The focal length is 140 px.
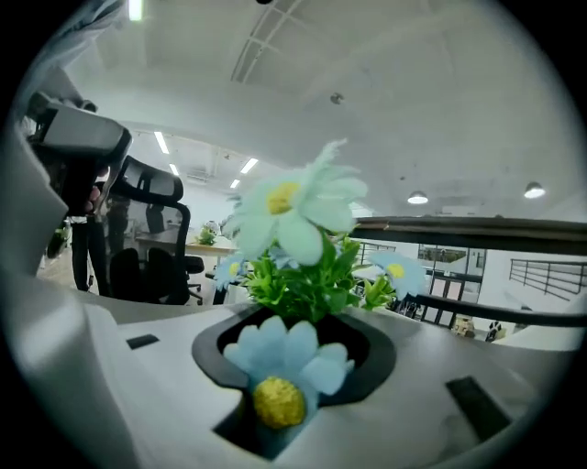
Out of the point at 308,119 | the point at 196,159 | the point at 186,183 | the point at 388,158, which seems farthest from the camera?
the point at 186,183

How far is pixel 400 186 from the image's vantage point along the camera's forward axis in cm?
436.5

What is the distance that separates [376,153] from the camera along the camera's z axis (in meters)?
3.199

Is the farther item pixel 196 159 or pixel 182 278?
pixel 196 159

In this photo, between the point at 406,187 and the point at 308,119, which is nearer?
the point at 308,119

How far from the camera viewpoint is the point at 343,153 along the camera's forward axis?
3.036 m

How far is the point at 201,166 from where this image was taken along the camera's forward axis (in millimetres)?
5168

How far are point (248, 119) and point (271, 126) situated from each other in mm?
421

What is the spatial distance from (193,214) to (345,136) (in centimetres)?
703.2

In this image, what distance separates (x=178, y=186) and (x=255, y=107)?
2.301 metres

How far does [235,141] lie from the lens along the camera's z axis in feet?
6.097

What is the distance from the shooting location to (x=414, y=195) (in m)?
2.680

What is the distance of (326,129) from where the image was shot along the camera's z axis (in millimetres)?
2652

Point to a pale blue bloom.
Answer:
(287, 359)

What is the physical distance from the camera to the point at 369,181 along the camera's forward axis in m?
3.902

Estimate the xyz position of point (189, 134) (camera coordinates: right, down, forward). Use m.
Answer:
(-1.567, -1.459, 1.504)

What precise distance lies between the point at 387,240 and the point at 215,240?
3.866ft

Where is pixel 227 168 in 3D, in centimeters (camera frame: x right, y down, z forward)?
(-285.8, -274.0, 527.7)
